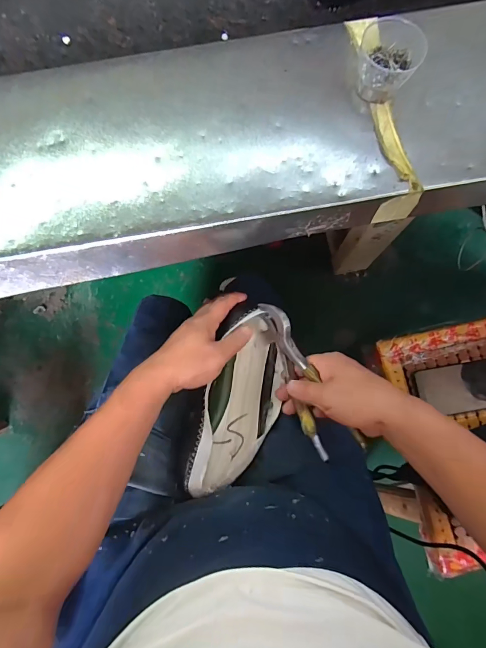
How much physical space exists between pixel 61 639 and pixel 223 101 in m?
0.581

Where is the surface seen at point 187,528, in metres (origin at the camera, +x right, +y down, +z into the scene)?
(-0.057, 0.210, 0.371)

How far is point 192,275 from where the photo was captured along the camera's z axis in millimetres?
1095

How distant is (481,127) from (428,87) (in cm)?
7.2

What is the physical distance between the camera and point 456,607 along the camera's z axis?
33.03 inches

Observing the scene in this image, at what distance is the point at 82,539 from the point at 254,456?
214 mm

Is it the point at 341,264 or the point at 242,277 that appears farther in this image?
the point at 242,277

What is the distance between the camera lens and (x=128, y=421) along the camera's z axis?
353 mm

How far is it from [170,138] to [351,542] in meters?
0.472

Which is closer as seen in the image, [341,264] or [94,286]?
[341,264]

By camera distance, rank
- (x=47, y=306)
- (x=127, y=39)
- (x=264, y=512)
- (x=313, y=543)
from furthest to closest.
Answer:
1. (x=47, y=306)
2. (x=127, y=39)
3. (x=264, y=512)
4. (x=313, y=543)

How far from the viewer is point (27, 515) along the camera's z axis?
0.939 feet

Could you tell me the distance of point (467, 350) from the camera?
586 millimetres

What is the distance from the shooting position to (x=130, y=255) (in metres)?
0.390

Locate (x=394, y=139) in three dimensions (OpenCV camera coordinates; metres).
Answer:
(0.162, -0.197, 0.384)

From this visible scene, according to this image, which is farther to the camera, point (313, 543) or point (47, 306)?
point (47, 306)

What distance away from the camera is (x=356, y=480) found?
44.8 cm

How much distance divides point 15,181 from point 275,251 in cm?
75.6

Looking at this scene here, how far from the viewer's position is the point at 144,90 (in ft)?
1.316

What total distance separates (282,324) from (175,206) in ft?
0.575

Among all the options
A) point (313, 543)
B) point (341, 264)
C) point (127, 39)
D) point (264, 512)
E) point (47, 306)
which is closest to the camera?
point (313, 543)

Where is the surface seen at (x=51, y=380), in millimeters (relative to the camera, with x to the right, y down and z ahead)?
(-560, 167, 1055)

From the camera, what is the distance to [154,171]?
395 mm
